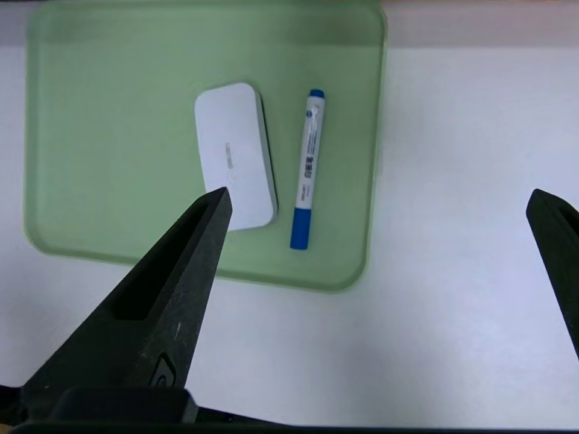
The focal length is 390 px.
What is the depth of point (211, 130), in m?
0.352
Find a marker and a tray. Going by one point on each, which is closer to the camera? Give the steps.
Marker: pixel (315, 104), depth: about 34.7 cm
Tray: pixel (127, 56), depth: about 40.0 cm
Depths: 34.7 < 40.0
Closer to the camera: marker
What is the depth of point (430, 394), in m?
0.355
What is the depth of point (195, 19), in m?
0.383
